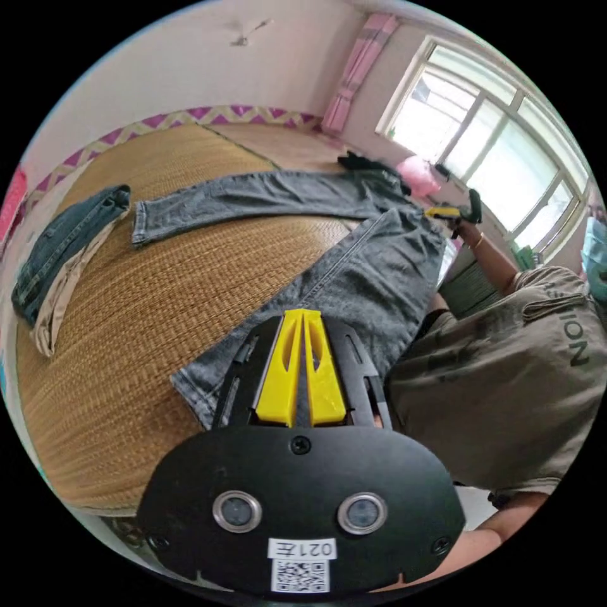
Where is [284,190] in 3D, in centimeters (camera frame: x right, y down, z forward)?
(-5.3, -30.7, 40.6)

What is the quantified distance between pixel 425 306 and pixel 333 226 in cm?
28.3

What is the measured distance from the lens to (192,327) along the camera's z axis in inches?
8.09

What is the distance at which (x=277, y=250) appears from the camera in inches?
11.87

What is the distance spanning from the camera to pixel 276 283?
270 millimetres

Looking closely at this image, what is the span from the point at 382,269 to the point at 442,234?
706 millimetres

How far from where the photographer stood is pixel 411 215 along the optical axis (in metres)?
0.590

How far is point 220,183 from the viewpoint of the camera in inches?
13.46

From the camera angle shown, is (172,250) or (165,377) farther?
(172,250)

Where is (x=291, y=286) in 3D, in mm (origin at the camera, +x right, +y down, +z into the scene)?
(-21, -32, 274)

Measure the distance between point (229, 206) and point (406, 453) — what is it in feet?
1.381

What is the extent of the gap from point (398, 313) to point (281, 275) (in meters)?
0.229

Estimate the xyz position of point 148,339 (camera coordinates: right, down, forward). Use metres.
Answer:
(-0.203, 0.041, 0.177)

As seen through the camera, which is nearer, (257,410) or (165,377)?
(257,410)

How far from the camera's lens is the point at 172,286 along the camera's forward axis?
220 mm

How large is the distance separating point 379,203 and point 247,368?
71.0cm

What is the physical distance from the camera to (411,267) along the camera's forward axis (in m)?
0.424

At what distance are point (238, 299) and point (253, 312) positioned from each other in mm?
30

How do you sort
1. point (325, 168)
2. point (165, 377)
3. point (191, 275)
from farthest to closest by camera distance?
point (325, 168)
point (191, 275)
point (165, 377)

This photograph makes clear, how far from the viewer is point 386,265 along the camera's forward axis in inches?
14.95

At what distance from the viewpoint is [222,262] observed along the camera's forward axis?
0.854ft

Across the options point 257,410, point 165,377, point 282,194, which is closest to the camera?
point 257,410

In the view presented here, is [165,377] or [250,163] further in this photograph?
[250,163]
